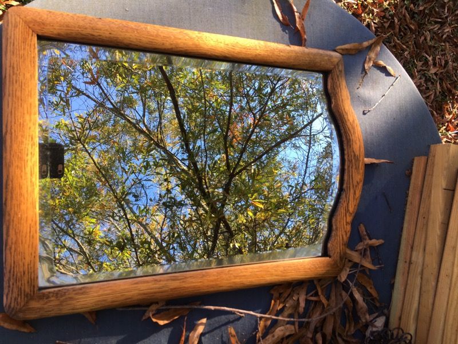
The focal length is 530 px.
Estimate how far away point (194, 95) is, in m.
0.806
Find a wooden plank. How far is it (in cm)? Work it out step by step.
Location: (408, 239)
Opposite edges: (393, 327), (422, 156)
Apparent size = sqrt((422 - 393)**2 + (327 - 156)**2) = 173 px
Real size ~ 29.8 cm
Depth = focal length * real size / apparent size = 530 * 29.8 / 173 = 91.3 cm
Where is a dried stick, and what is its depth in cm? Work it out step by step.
Location: (256, 313)
Opposite edges: (117, 308), (348, 296)
Apparent size = sqrt((348 - 117)**2 + (308 - 296)**2) = 231 px
Real size ~ 36.4 cm
Depth = focal length * real size / apparent size = 530 * 36.4 / 231 = 83.5 cm
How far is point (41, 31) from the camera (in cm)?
71.5
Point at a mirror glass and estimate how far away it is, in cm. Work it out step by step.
Location: (178, 164)
Opposite edges: (40, 162), (338, 164)
Apparent size = sqrt((338 - 40)**2 + (164 - 162)**2) = 298 px
Real size ~ 44.6 cm
Depth = focal length * real size / apparent size = 530 * 44.6 / 298 = 79.3 cm
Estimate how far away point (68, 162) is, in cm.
74.8
